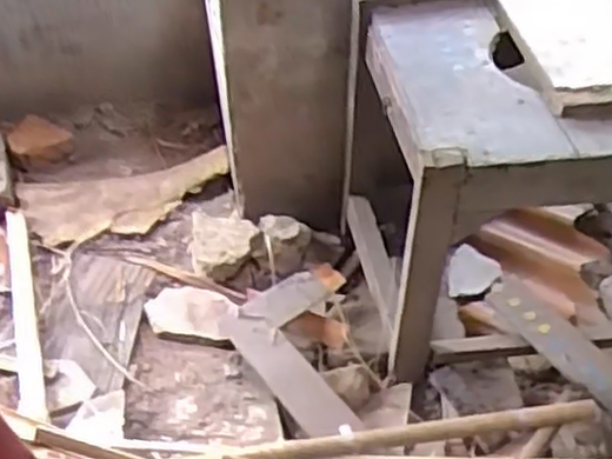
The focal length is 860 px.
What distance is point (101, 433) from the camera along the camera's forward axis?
3.742 ft

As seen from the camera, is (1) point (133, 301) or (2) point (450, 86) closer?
(2) point (450, 86)

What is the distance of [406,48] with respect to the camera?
1.112m

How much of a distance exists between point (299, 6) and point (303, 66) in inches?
3.58

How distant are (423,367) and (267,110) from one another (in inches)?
17.25

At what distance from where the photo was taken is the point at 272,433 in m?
1.171

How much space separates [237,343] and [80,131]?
2.132 ft

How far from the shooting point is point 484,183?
3.140 ft

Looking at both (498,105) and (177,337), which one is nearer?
(498,105)

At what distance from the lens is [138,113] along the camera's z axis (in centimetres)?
162.9

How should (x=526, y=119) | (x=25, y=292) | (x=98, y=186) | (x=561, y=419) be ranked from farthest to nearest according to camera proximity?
(x=98, y=186), (x=25, y=292), (x=561, y=419), (x=526, y=119)

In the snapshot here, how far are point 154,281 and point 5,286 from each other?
236 millimetres

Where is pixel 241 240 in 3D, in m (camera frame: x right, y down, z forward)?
(-0.100, 0.017, 1.347)

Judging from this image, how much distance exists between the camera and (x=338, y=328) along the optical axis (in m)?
1.257

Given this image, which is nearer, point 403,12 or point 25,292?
point 403,12

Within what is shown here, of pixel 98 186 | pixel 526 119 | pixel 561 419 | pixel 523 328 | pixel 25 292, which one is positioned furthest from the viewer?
pixel 98 186

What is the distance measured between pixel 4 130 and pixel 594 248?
3.552ft

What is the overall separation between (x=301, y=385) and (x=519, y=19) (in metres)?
0.577

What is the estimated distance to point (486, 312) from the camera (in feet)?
4.307

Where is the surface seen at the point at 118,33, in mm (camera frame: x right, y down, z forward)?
(-334, -350, 1547)

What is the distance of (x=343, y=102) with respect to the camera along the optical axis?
1.259 m

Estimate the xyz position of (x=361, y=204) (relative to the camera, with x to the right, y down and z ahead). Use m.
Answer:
(0.092, -0.042, 1.415)

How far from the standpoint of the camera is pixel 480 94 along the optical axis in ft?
3.271
